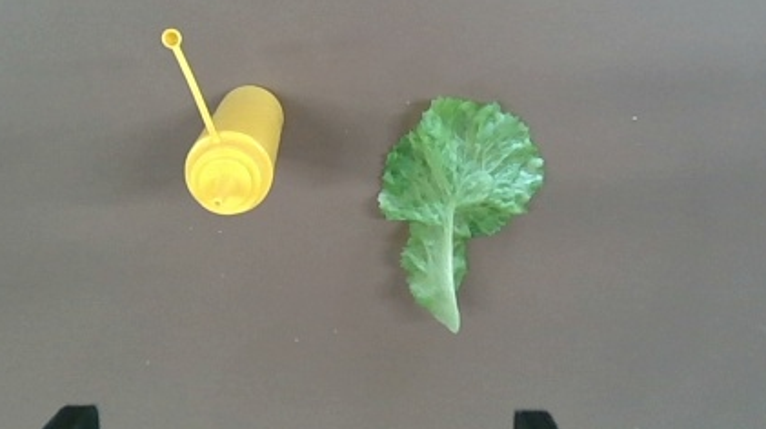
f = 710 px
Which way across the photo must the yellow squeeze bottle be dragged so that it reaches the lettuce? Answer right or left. right
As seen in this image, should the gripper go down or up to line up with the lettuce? up
